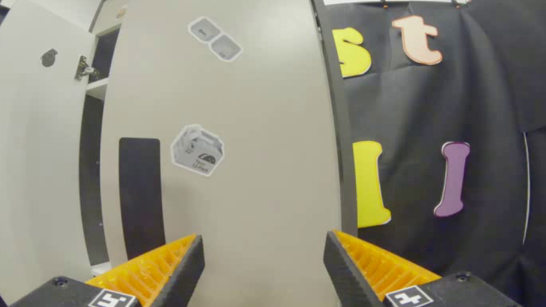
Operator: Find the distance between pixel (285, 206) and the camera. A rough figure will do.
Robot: 11 inches
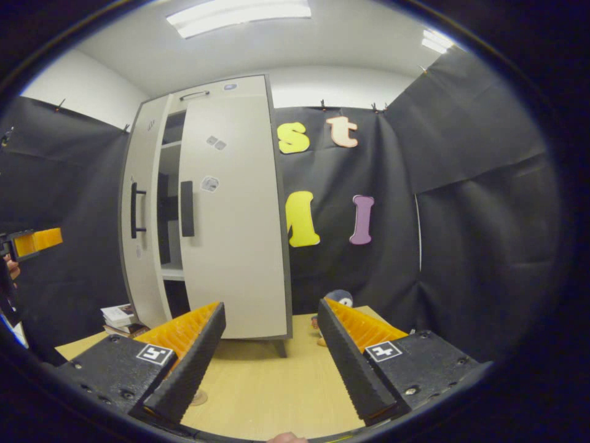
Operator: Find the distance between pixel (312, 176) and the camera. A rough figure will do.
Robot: 40 inches
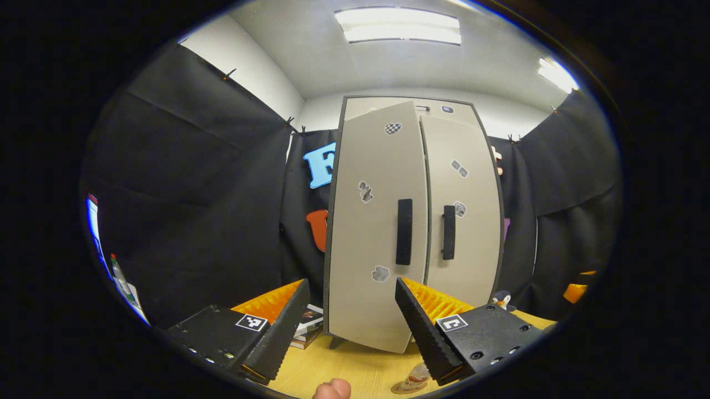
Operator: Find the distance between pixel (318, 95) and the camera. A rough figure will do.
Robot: 80 inches
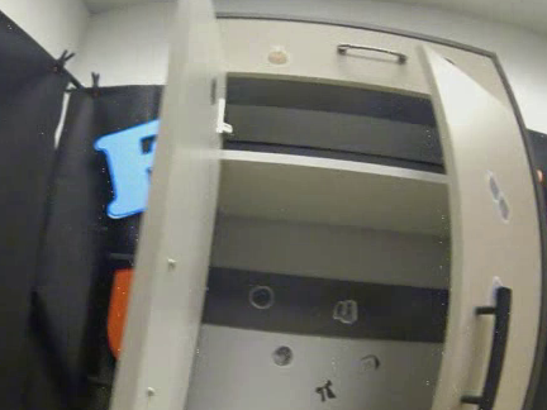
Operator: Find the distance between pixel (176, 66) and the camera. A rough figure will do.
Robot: 11 inches
